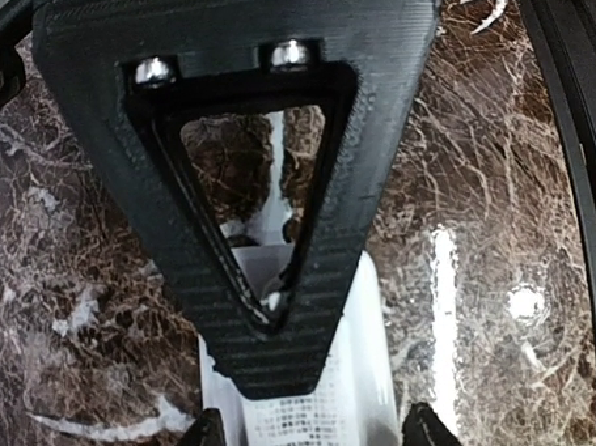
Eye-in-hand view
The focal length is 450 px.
The distance separating the remote control near x=320, y=429 from the fingertips is 0.010 meters.
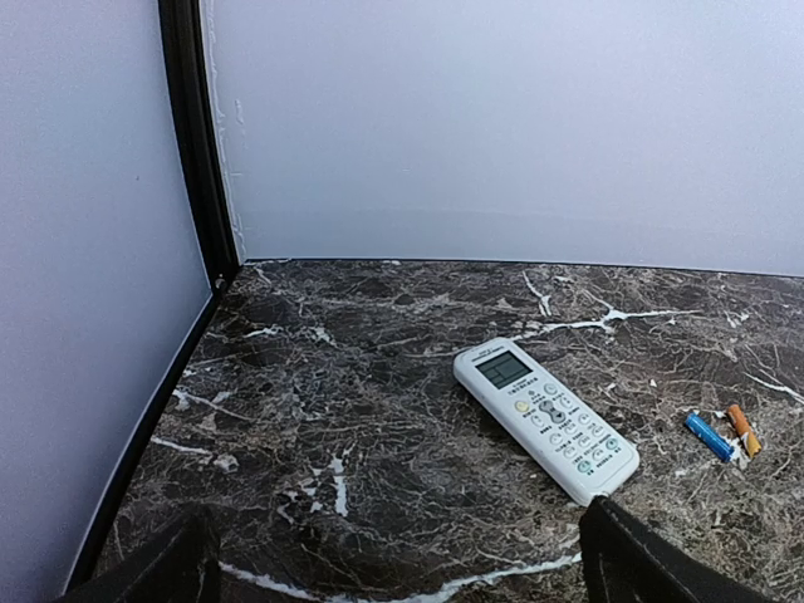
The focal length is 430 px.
The distance separating the remote control near x=547, y=421 from the fingertips is 0.165 meters.
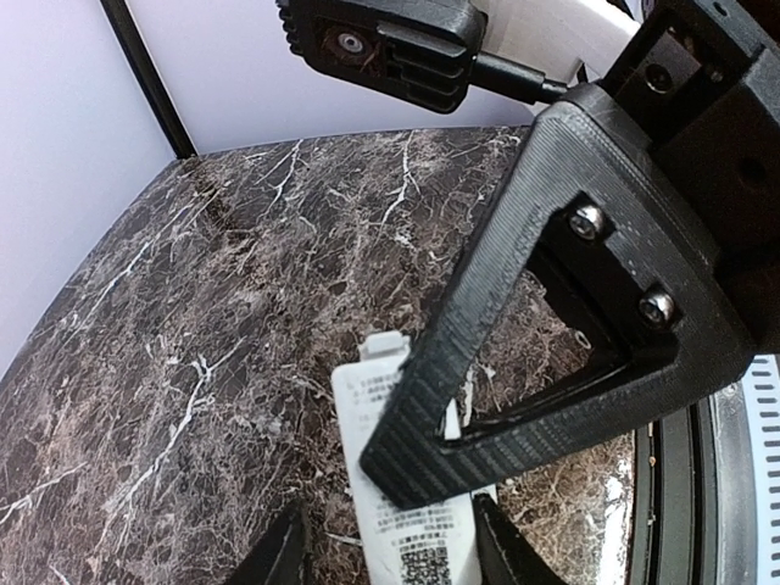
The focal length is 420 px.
The distance separating the cover near x=421, y=536 from the fingertips is 0.018 meters.
